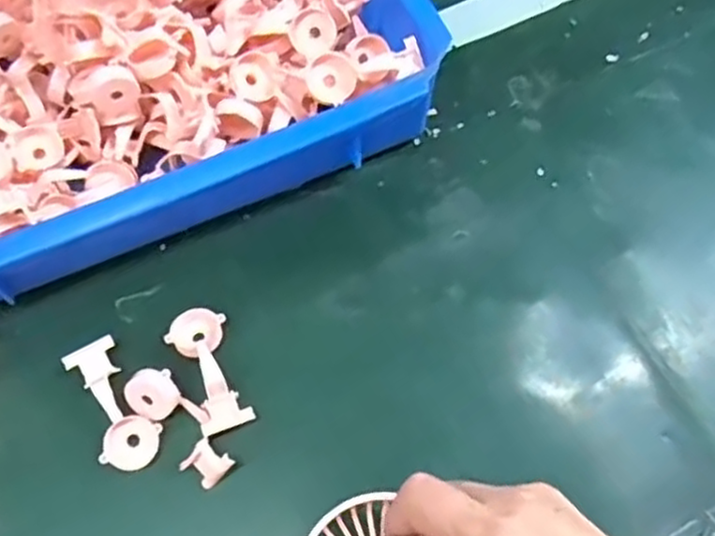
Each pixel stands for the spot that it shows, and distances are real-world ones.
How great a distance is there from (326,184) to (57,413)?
0.703 feet

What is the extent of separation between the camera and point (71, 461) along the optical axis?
0.377m

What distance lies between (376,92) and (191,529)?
264 mm

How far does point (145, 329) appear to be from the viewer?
0.413 meters

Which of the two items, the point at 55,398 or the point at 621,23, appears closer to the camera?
the point at 55,398

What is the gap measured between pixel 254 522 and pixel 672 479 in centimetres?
23.2

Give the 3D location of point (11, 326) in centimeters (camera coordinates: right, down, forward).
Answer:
(-20.7, 3.5, 41.3)

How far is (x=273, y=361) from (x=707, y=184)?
30.4 cm

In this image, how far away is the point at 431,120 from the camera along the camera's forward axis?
479mm

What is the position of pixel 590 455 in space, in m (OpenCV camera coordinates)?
(0.131, 0.106, 0.402)

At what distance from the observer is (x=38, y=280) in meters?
0.416

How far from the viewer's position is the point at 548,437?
0.406m

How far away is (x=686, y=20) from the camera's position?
1.700 ft

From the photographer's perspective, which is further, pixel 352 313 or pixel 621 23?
pixel 621 23

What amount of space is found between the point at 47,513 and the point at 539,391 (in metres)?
0.280

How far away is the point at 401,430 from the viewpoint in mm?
396

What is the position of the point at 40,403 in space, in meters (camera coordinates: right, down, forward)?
(-0.181, 0.077, 0.394)

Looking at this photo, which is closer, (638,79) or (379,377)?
(379,377)

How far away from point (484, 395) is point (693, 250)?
0.165 metres

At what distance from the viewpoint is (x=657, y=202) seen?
45.8cm

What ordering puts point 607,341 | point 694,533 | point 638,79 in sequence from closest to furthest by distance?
point 694,533
point 607,341
point 638,79

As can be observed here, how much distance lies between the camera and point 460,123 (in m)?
0.480

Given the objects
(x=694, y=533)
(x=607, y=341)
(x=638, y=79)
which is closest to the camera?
(x=694, y=533)
